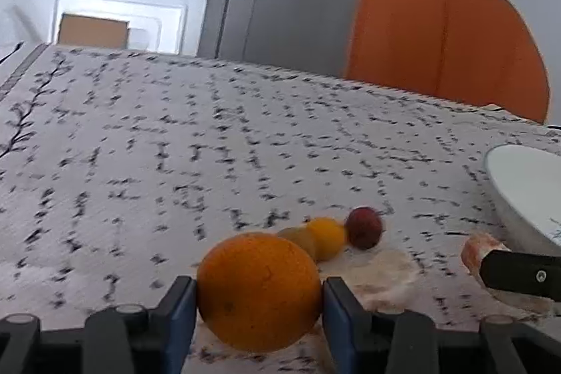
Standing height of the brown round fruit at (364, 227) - 18 mm
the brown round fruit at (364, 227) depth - 283 mm
